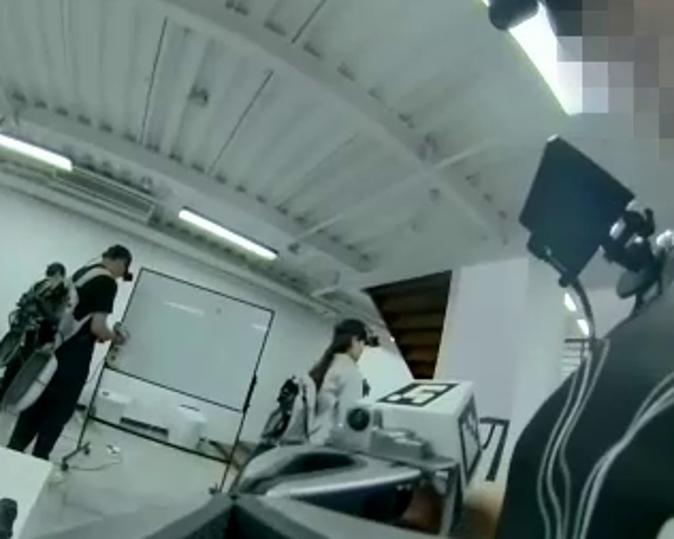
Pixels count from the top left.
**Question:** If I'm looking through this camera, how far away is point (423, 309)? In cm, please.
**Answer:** 387.4 centimeters.

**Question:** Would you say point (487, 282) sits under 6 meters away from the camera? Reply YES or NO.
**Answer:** YES.

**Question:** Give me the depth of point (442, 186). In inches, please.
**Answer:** 88.9 inches.

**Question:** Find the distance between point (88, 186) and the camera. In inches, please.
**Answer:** 112.0 inches.

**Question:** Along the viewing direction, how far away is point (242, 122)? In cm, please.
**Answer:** 227.2 centimeters.

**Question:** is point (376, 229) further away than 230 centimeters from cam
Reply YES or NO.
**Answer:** YES.

